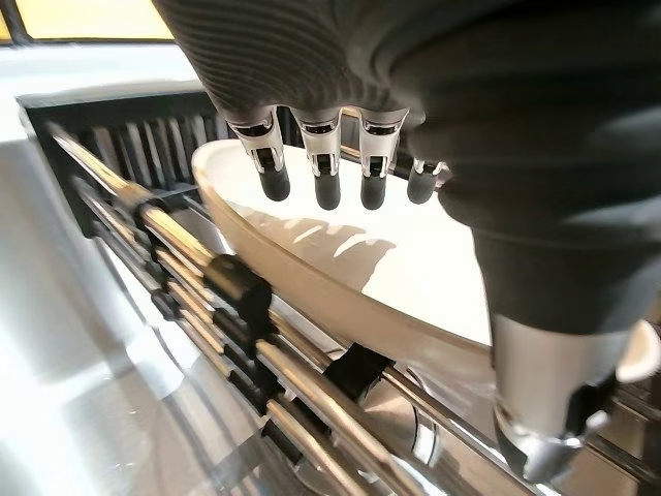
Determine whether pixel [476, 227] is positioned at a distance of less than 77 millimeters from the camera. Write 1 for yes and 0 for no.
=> 1
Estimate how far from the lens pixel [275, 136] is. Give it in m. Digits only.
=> 0.138
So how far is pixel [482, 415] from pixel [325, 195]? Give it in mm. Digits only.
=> 141
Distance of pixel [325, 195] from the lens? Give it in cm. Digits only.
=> 18.2
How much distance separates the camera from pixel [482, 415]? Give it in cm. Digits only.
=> 16.1
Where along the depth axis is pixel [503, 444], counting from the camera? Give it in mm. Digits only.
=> 83
